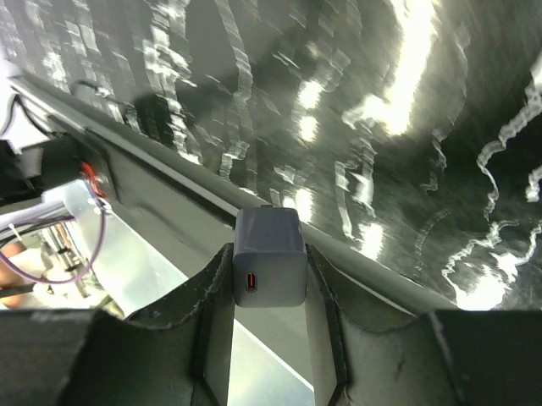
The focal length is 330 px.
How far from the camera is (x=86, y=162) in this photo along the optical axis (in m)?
0.442

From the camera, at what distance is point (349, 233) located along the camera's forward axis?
182 mm

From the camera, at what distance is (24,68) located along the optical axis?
0.500 meters

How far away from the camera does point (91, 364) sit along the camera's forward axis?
0.130 feet

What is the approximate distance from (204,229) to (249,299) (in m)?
0.182

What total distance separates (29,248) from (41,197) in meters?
1.169

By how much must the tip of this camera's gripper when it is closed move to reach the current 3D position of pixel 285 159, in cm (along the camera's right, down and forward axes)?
(0.8, -4.6, 4.2)

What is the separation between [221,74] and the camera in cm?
19.7

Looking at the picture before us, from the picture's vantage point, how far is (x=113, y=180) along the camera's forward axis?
1.386ft

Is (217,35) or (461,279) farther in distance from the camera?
(217,35)

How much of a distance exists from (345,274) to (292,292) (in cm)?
8.8

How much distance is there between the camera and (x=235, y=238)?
0.132 meters

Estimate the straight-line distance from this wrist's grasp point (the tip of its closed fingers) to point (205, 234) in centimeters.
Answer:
16.7

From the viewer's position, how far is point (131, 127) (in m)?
0.320

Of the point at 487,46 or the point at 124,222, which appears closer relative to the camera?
the point at 487,46

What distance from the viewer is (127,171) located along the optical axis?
0.378 meters

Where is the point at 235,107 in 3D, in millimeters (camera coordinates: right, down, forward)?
(-24, -60, 202)

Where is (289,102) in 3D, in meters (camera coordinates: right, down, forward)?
(0.008, -0.054, 0.171)

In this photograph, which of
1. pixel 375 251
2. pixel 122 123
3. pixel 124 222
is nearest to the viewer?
pixel 375 251

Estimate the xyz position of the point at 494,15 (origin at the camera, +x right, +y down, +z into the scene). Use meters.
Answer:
(0.067, -0.058, 0.100)

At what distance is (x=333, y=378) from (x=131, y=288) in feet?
2.108

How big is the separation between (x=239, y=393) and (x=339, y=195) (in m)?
0.387

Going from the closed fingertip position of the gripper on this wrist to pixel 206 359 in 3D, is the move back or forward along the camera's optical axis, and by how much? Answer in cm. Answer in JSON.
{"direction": "back", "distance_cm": 6.6}

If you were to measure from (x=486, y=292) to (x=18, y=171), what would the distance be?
476mm

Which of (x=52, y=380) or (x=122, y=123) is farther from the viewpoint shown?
(x=122, y=123)

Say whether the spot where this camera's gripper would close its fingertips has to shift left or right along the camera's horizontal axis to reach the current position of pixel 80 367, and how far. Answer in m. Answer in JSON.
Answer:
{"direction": "left", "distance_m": 0.020}

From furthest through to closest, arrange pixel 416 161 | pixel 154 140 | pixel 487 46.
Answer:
pixel 154 140, pixel 416 161, pixel 487 46
